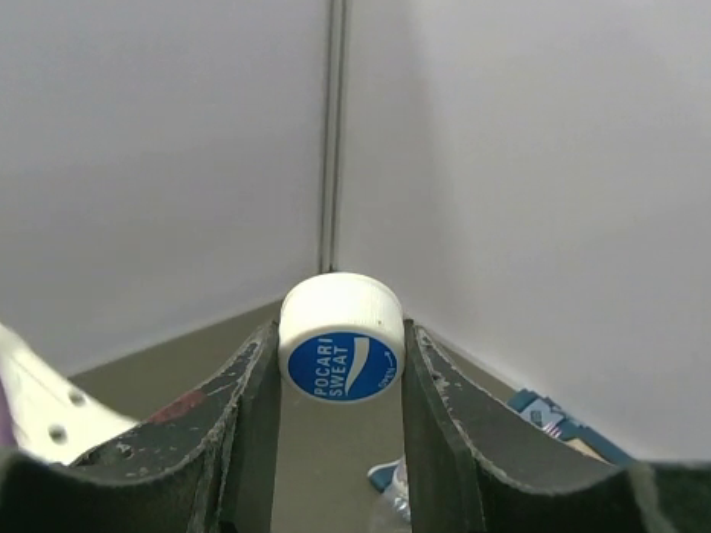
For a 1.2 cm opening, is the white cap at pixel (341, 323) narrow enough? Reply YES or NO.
NO.
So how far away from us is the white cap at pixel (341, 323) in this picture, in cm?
It's 12.3 cm away.
